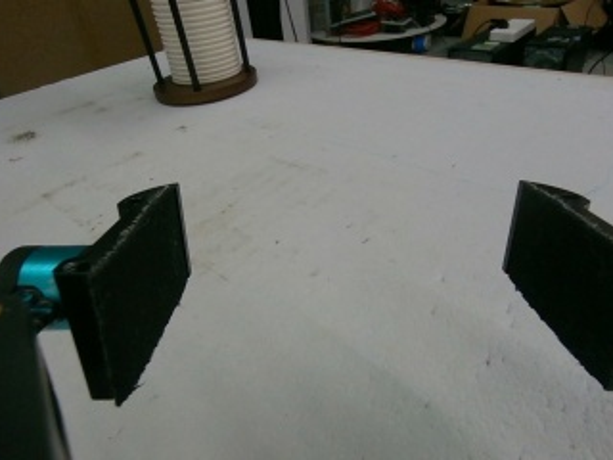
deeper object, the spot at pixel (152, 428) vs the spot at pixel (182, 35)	The spot at pixel (182, 35)
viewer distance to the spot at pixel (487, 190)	222 mm
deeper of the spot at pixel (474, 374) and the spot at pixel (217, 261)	The spot at pixel (217, 261)
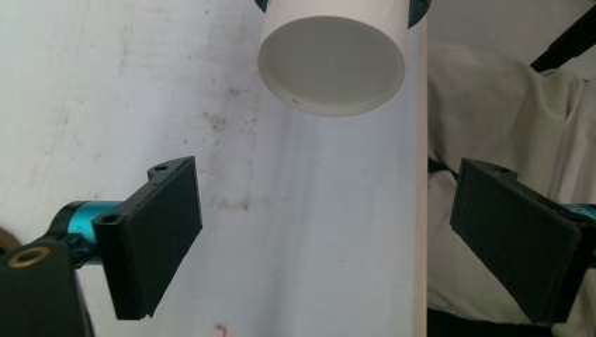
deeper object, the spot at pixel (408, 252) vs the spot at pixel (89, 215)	The spot at pixel (408, 252)
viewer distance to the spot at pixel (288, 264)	236 mm
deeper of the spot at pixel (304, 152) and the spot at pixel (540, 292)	The spot at pixel (304, 152)
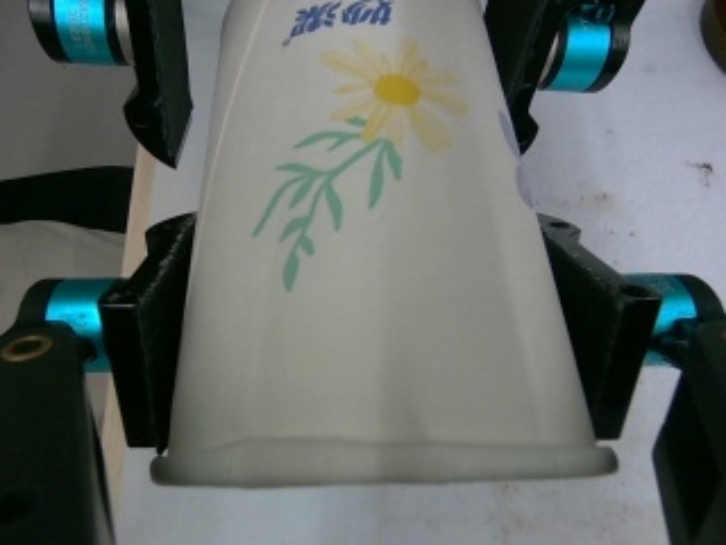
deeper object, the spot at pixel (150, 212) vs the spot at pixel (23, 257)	The spot at pixel (23, 257)
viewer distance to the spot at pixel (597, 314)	79 mm
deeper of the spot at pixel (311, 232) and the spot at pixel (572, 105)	The spot at pixel (572, 105)
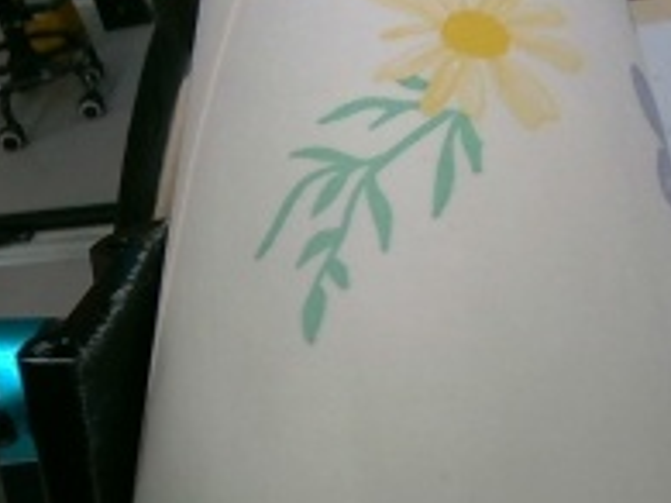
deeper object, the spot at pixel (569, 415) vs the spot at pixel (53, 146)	The spot at pixel (53, 146)
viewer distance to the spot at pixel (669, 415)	66 mm
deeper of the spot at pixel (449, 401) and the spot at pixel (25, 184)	The spot at pixel (25, 184)
